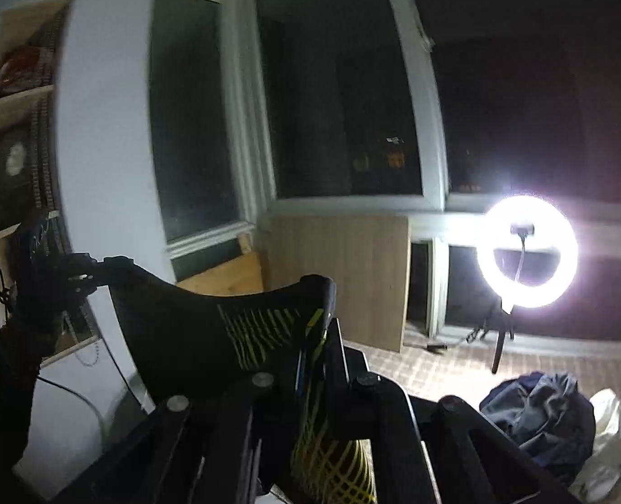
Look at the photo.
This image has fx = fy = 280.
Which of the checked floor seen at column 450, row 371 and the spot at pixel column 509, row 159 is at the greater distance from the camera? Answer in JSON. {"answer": "checked floor seen at column 450, row 371"}
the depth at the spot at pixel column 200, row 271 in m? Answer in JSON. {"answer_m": 1.020}
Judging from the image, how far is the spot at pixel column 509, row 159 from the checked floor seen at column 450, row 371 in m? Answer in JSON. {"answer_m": 0.614}
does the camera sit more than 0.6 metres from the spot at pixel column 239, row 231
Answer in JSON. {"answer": true}
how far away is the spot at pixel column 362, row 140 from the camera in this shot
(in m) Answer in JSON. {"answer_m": 0.818}
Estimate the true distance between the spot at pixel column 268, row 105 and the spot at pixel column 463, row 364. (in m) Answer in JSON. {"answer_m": 1.160}
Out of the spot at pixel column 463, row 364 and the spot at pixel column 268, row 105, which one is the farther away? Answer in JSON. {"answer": "spot at pixel column 268, row 105"}
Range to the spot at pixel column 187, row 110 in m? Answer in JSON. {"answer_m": 0.927}
